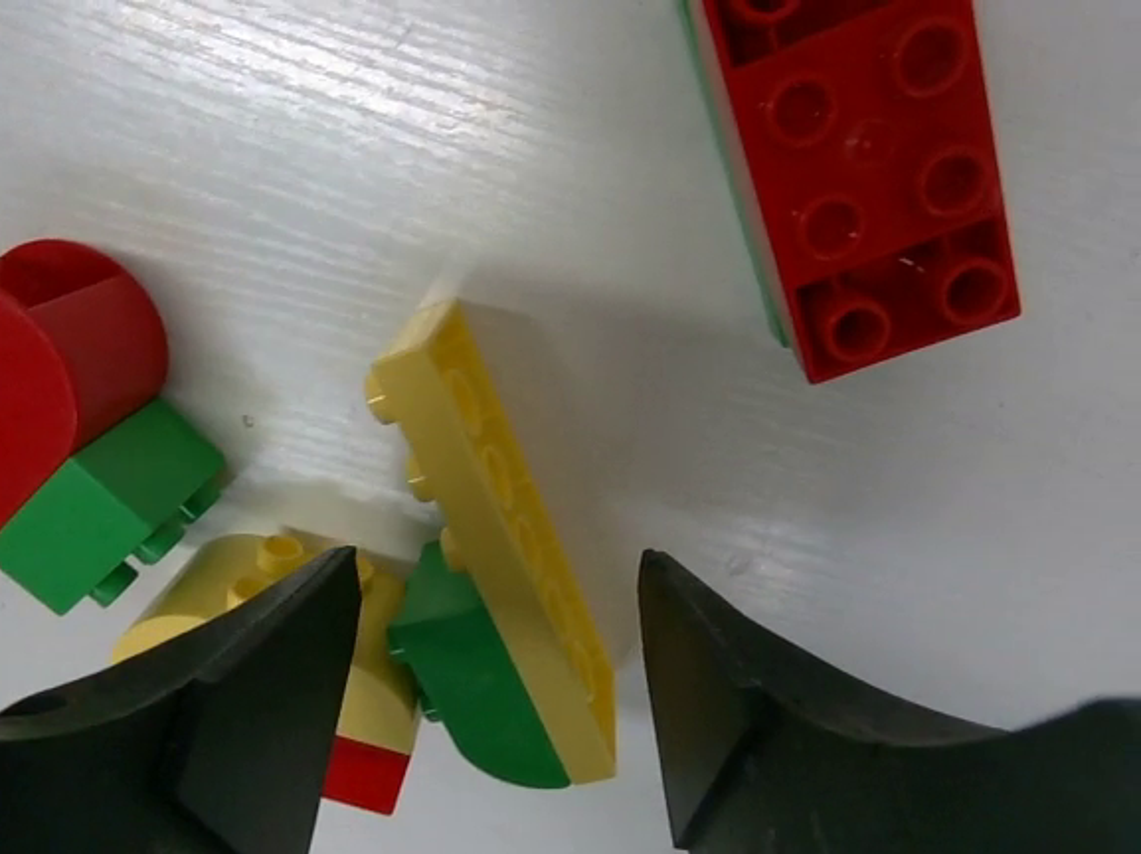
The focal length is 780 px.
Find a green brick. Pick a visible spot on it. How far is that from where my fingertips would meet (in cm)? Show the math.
Where the fingertips would meet: at (494, 568), depth ≈ 14.9 cm
Green brick: at (105, 507), depth ≈ 13.7 cm
Ahead = object depth - fingertip depth = 13.7 - 14.9 = -1.2 cm
Right of the fingertips ≈ -6.9 cm
Down from the fingertips ≈ -1.2 cm
Distance = √(ahead² + right² + down²) = √((-1.2)² + (-6.9)² + (-1.2)²) = 7.1 cm
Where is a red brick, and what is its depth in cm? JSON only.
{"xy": [853, 169], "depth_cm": 10.8}
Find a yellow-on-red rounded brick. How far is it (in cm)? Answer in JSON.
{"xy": [224, 576], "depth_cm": 15.7}
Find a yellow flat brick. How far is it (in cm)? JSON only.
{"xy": [499, 514], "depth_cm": 13.0}
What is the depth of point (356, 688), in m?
0.150
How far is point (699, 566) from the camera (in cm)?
16.9
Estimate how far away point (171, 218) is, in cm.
14.5
